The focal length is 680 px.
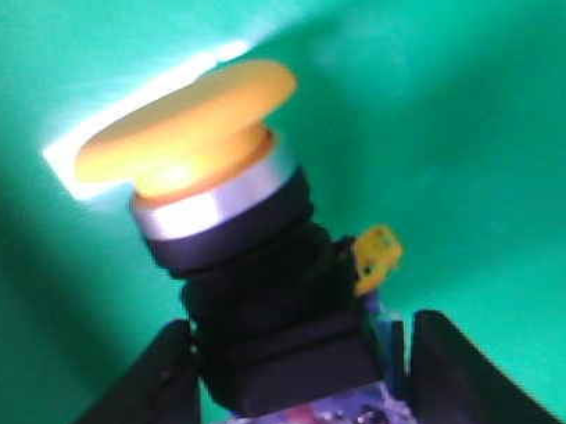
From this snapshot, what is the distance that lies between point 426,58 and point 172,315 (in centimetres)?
8.8

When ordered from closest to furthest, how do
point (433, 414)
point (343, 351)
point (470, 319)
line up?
1. point (433, 414)
2. point (343, 351)
3. point (470, 319)

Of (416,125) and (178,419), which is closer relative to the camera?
(178,419)

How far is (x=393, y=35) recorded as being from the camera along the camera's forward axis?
15.4 centimetres

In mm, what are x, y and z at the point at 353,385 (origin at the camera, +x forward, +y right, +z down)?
(108, 11, 27)

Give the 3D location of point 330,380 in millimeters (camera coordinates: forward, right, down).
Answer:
(108, 7, 26)

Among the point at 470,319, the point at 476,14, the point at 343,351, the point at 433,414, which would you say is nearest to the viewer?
the point at 433,414

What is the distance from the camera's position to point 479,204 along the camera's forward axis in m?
0.164

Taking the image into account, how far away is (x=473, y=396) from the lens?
87 millimetres

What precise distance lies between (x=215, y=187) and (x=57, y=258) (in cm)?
8.1

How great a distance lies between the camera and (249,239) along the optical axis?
10.7 cm

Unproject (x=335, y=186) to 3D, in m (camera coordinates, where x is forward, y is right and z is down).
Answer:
(0.164, 0.013, -0.006)

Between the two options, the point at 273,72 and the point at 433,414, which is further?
the point at 273,72

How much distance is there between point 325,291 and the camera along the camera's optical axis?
0.112 m

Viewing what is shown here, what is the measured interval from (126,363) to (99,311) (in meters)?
0.015

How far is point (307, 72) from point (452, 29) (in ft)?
0.113

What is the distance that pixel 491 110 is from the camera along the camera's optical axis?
158 mm

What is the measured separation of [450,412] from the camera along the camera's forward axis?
3.59 inches

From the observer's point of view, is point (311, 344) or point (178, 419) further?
point (311, 344)

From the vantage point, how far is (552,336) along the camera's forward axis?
0.173 metres

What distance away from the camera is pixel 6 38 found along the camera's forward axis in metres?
0.157

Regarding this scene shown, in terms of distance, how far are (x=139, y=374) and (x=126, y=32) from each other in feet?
0.291

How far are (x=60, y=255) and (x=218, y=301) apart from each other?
0.076m
